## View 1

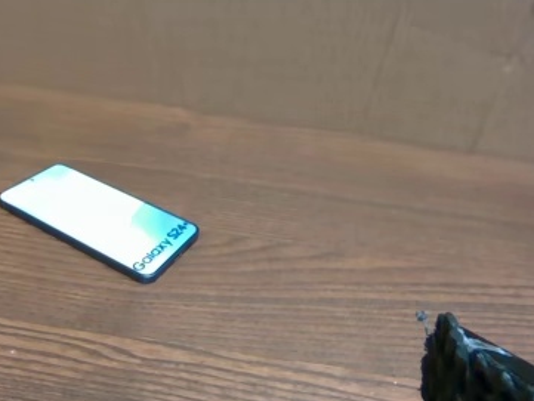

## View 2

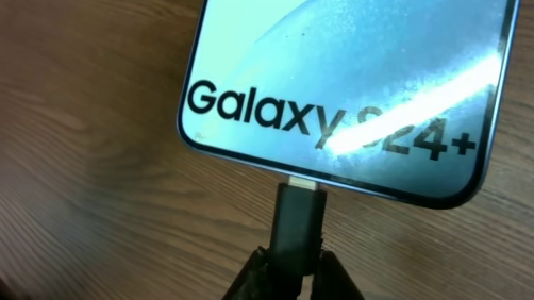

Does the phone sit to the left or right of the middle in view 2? right
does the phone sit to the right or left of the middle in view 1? left
